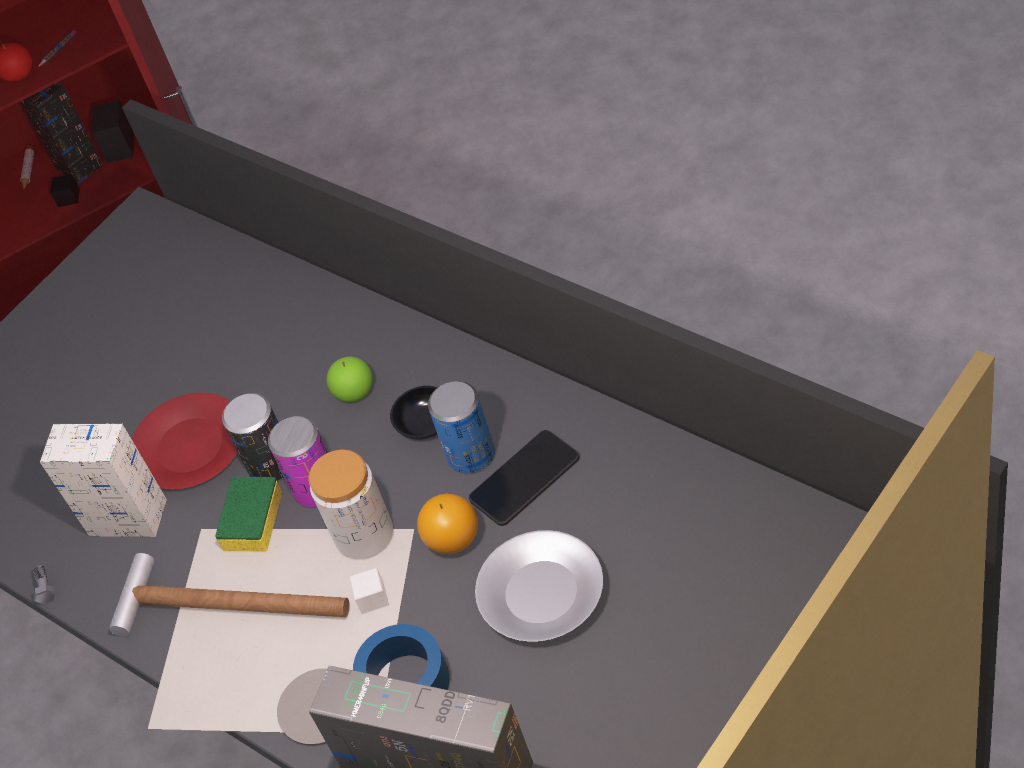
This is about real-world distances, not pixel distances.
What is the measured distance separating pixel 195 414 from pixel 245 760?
0.78m

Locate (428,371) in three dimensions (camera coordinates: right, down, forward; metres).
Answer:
(-0.116, -0.017, 2.453)

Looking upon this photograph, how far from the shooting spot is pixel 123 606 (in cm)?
226.4

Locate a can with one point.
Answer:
[461, 427]

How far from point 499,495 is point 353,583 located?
225mm

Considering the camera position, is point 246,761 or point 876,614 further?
point 246,761

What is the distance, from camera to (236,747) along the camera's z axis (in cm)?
299.2

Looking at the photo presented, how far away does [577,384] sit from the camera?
7.842ft

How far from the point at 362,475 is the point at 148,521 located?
34.4cm

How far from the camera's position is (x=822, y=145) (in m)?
3.62

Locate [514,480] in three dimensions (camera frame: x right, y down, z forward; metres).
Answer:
(0.003, 0.126, 2.299)

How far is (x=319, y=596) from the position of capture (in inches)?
87.54

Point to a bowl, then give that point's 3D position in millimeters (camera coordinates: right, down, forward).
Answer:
(414, 414), at (-133, 42, 2404)

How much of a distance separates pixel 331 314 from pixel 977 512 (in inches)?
39.14

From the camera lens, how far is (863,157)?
357.7cm

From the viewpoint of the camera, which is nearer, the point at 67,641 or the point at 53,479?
the point at 53,479

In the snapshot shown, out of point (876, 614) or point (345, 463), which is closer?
point (876, 614)

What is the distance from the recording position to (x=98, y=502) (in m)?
2.31

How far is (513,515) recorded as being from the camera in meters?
2.27
